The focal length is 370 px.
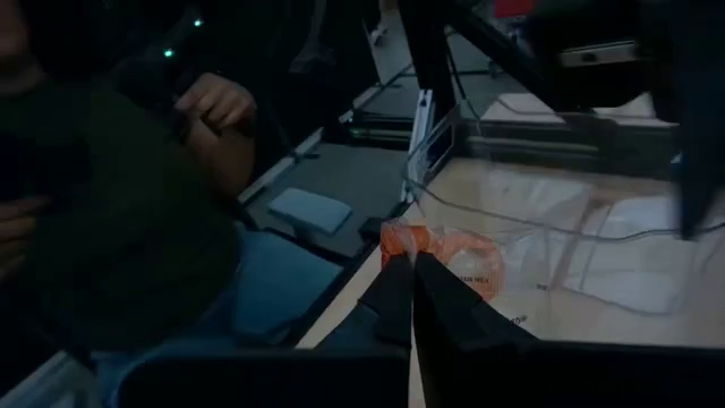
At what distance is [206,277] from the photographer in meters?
0.688

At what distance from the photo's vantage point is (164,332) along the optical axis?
67.1 cm

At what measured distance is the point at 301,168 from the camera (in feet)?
8.357

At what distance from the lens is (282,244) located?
2.693 ft

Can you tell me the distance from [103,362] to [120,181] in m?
0.371

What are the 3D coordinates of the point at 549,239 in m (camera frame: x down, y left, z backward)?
(0.035, -0.189, -0.377)

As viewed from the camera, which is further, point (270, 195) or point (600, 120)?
point (270, 195)

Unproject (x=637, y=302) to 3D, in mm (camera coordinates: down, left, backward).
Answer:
(79, -224, -301)

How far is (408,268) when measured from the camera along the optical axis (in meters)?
0.094

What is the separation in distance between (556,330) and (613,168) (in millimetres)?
216

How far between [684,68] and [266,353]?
15.5cm

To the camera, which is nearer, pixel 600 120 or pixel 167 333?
pixel 600 120

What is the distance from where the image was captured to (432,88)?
19.33 inches

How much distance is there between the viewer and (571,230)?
0.376 meters

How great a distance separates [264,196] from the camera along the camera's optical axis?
241.9 cm

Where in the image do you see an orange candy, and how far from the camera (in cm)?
(436, 246), 11.4 cm

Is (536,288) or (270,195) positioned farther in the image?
(270,195)

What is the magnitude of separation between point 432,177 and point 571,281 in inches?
9.32
